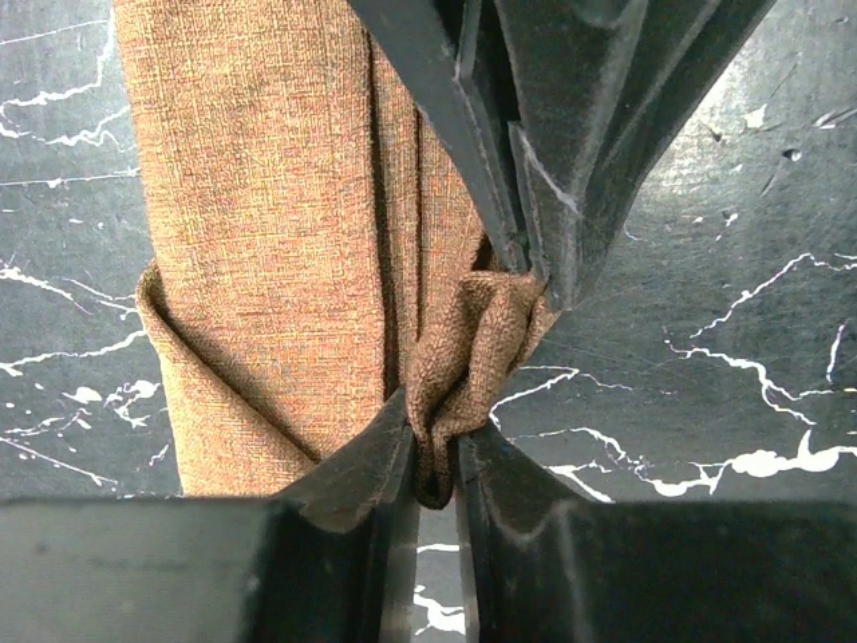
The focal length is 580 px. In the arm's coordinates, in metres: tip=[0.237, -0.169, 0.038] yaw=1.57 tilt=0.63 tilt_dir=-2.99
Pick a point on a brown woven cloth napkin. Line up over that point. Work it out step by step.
Brown woven cloth napkin: at (315, 221)
Going straight down, the gripper lands at: (445, 364)
Gap right in the picture: about -0.032 m
Gap up in the picture: about 0.043 m
Picture right, in the arm's axes = (cos(yaw), sin(yaw)) = (cos(1.57), sin(1.57)) = (0.001, 1.000)
Picture up, in the arm's axes = (-sin(yaw), cos(yaw)) = (-1.000, 0.001)
Move = gap right * picture right + gap up * picture up = -0.032 * (0.001, 1.000) + 0.043 * (-1.000, 0.001) = (-0.043, -0.032) m
New position = tip + move = (0.237, -0.169) + (-0.043, -0.032) = (0.194, -0.201) m
Length of the move = sqrt((-0.043)^2 + (-0.032)^2) = 0.054 m
Lined up before moving (within 0.02 m)? 0.054 >= 0.02, so no
